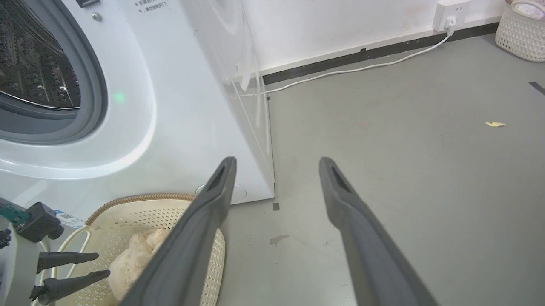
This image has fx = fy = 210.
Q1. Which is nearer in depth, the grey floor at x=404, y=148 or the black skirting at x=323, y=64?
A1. The grey floor is closer to the camera.

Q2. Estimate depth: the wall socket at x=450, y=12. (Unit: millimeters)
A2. I'd say 669 mm.

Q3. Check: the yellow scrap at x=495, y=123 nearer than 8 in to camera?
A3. no

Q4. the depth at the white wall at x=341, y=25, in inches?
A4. About 27.9 in.

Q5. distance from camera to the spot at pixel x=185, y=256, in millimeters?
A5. Depth: 59 mm.

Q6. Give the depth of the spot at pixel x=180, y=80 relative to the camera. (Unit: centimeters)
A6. The spot at pixel x=180, y=80 sits about 25.4 cm away.

